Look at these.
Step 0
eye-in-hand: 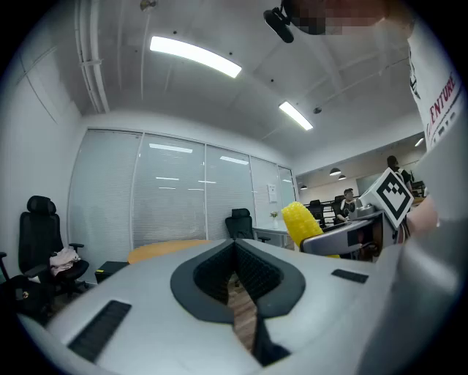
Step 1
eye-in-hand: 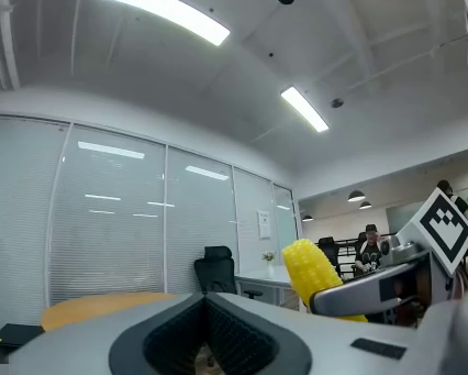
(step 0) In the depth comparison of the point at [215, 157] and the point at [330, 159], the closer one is the point at [215, 157].
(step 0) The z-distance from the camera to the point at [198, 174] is 175 cm.
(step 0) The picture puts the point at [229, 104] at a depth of 234 cm.
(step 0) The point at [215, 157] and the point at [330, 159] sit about 317 cm from each other.
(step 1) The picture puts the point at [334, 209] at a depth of 568 cm.
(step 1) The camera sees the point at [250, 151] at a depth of 306 cm.
